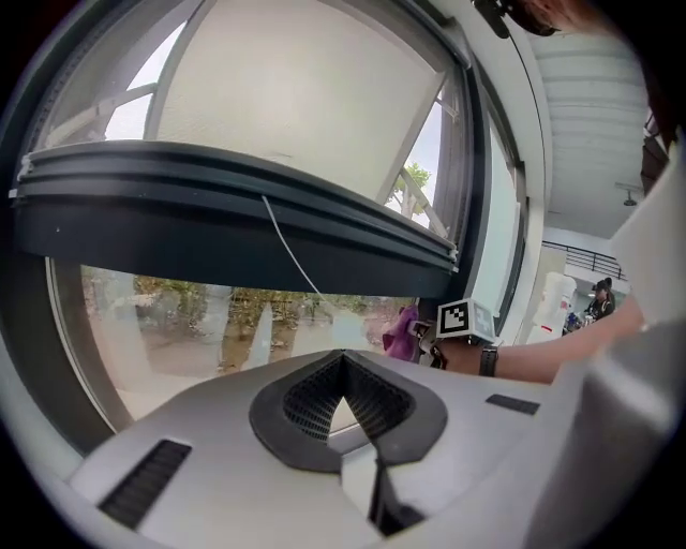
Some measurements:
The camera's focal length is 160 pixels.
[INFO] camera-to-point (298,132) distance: 0.349 m
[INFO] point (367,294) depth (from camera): 0.220 m
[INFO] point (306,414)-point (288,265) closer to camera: point (306,414)
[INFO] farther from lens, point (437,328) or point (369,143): point (369,143)
